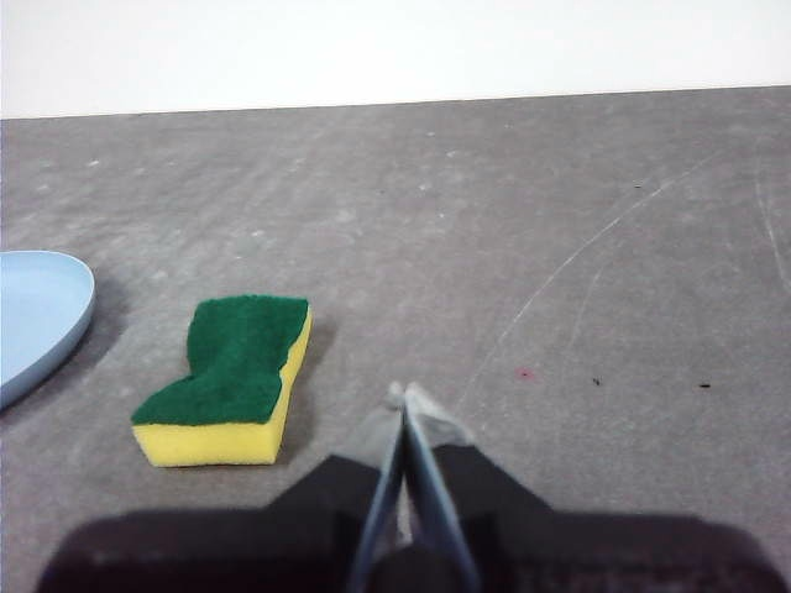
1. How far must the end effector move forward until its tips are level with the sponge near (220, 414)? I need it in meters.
0.099 meters.
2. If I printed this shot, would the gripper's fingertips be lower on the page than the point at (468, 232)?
Yes.
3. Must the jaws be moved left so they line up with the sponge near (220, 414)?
Yes.
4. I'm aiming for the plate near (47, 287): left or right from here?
Left.
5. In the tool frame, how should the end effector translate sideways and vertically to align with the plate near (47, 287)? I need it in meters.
0.260 meters left, then 0.070 meters down.
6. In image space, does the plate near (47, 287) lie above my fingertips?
Yes.
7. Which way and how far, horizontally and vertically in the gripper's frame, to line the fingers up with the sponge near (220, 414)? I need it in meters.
0.083 meters left, then 0.068 meters down.
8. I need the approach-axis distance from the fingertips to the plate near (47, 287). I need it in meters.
0.267 meters.
